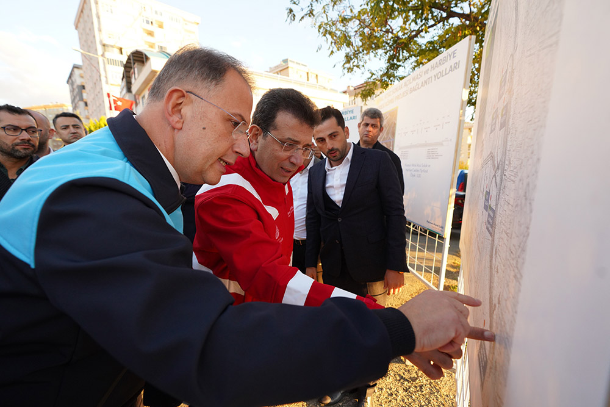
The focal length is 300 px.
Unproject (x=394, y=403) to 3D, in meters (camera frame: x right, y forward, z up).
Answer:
(0.76, 2.57, -1.71)

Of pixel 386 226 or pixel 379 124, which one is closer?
pixel 386 226

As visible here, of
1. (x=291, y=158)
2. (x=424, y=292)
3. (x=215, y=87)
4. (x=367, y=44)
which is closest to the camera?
(x=424, y=292)

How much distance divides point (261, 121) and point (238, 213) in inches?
26.6

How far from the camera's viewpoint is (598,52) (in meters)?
0.43

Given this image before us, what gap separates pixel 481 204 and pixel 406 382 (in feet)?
6.87

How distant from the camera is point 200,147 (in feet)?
3.88

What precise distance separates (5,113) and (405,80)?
5.01 m

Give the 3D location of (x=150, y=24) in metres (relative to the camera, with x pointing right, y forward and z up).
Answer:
(-22.18, 43.25, 25.64)

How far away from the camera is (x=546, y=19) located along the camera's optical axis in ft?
2.06

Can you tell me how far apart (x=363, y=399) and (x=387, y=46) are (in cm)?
562

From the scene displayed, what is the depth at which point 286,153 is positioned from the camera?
182 cm

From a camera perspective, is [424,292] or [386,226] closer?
[424,292]

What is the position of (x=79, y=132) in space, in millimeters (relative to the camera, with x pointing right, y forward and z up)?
(-3708, 4961, 1174)

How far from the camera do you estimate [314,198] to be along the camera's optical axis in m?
3.08

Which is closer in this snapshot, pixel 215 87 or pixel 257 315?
pixel 257 315

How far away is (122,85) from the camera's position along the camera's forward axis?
30.6m

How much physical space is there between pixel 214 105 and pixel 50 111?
226 feet

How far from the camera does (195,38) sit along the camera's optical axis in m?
50.0

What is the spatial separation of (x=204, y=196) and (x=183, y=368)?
103 cm

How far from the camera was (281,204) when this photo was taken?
1.95 metres

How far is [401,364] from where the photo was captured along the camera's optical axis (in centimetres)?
305

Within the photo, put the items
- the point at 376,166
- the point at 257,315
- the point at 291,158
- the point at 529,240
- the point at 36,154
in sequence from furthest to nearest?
the point at 36,154, the point at 376,166, the point at 291,158, the point at 257,315, the point at 529,240
